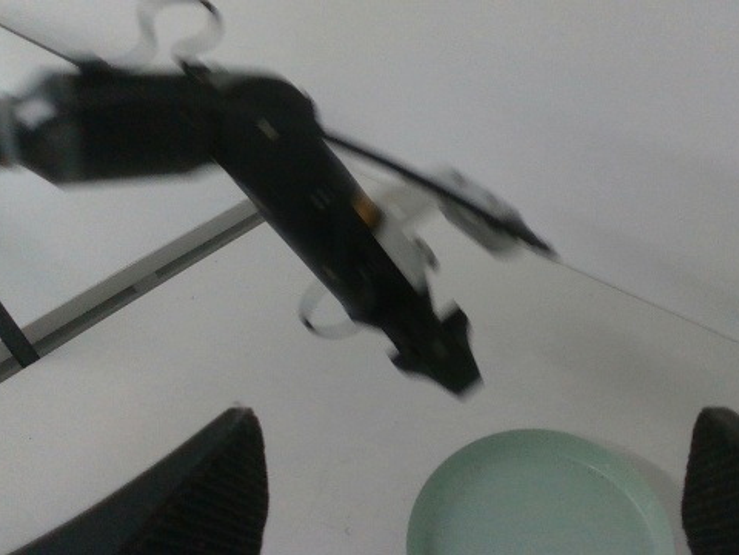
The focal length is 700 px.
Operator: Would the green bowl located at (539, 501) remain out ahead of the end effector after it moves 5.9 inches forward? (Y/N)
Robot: Y
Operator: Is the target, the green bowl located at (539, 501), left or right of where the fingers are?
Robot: Right.
